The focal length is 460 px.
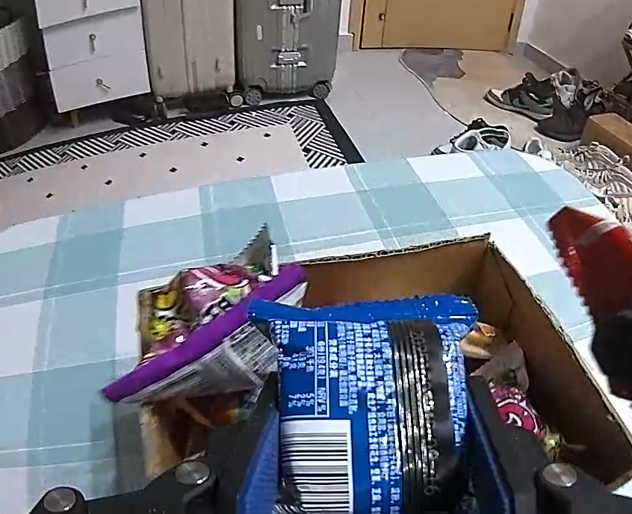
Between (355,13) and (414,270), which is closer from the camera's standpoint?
(414,270)

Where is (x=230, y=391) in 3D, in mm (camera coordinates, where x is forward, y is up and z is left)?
(190, -57, 38)

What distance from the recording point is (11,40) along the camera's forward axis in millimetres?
1178

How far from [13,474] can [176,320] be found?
20.5 centimetres

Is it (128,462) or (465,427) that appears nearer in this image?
(465,427)

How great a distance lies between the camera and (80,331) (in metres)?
0.32

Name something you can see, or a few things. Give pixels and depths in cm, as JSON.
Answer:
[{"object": "box", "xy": [546, 314], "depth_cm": 20.8}, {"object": "checked table", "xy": [38, 321], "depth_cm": 32.7}, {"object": "blue pack", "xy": [370, 404], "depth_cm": 10.1}]

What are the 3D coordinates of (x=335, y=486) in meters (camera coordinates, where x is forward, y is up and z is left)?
(0.093, -0.051, -0.003)

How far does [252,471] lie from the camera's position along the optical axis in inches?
3.20

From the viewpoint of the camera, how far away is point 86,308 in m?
0.34

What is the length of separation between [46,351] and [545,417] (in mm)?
345

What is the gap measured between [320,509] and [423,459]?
0.087 ft

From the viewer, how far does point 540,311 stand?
0.700 ft

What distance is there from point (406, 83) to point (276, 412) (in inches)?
72.56

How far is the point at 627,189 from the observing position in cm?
111.7

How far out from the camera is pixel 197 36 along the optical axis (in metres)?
1.33

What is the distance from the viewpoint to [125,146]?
53.61 inches

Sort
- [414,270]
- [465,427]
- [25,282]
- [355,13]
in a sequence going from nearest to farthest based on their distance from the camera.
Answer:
1. [465,427]
2. [414,270]
3. [25,282]
4. [355,13]
